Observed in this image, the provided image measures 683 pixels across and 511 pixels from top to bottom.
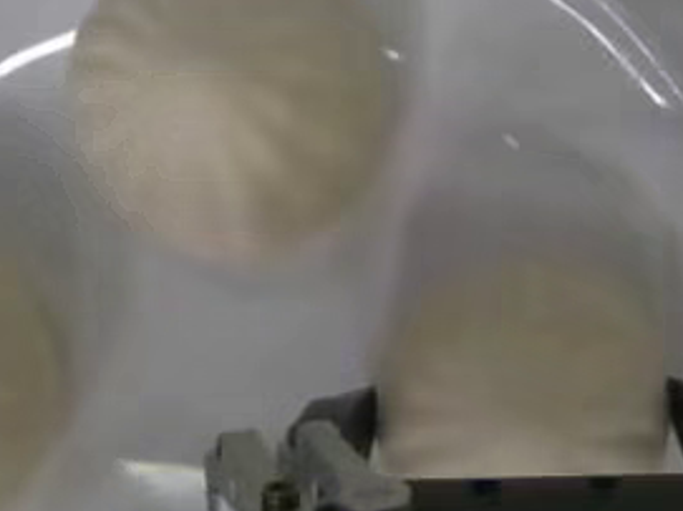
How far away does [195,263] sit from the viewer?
0.242 m

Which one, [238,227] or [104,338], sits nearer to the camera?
[238,227]

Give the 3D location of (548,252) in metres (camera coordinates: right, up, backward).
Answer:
(0.059, 0.001, -0.231)

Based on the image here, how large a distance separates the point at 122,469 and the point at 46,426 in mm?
27

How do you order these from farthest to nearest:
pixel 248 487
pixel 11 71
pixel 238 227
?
pixel 11 71
pixel 238 227
pixel 248 487

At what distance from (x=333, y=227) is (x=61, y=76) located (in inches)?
3.28

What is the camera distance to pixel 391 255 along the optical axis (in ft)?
0.780

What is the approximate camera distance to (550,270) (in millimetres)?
231

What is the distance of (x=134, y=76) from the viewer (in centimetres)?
21.0

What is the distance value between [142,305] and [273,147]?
0.065 meters

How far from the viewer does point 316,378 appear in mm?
240

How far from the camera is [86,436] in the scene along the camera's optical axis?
0.245m

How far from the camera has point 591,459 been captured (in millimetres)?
211

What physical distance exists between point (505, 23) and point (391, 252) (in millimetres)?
71

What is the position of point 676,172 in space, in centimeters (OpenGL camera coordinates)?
(9.2, 2.3, -21.6)

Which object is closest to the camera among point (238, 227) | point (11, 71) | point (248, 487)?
point (248, 487)

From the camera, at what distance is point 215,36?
0.679ft

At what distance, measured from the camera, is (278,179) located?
0.698ft

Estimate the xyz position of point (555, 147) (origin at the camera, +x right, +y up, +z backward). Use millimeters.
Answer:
(61, 31, -228)

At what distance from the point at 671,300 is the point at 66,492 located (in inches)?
6.84

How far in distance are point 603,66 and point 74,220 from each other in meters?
0.151

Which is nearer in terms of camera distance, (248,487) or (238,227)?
(248,487)
